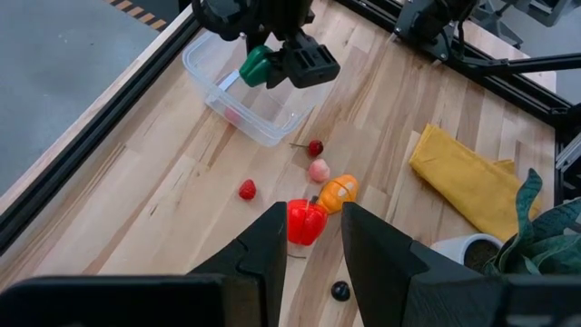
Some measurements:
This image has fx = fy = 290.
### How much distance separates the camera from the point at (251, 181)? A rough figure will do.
0.40 m

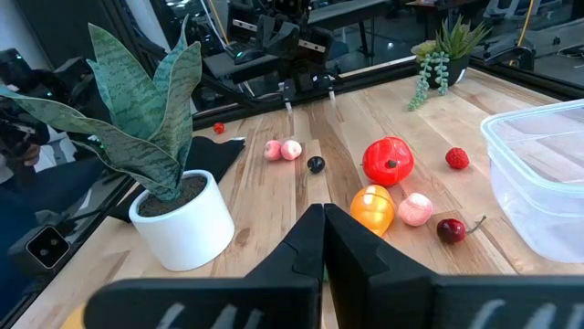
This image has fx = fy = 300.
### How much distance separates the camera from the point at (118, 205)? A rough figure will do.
0.48 m

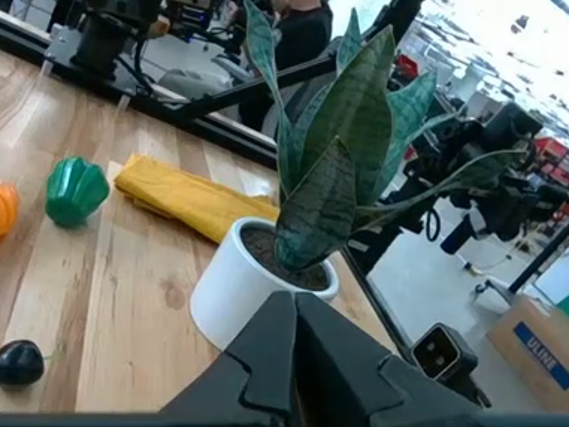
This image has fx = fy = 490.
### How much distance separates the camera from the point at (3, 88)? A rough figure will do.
0.52 m

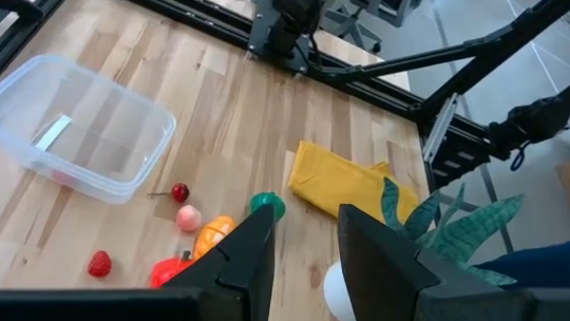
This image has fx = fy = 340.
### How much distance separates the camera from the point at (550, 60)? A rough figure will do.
4.32 m

